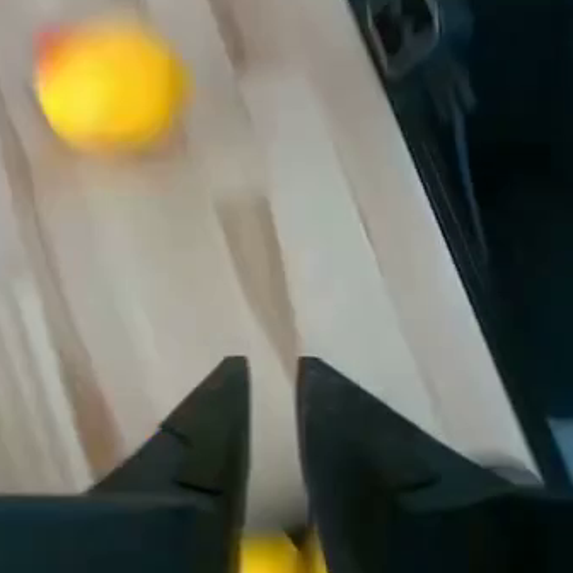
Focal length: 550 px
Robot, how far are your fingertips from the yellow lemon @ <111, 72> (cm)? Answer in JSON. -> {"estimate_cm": 17.8}
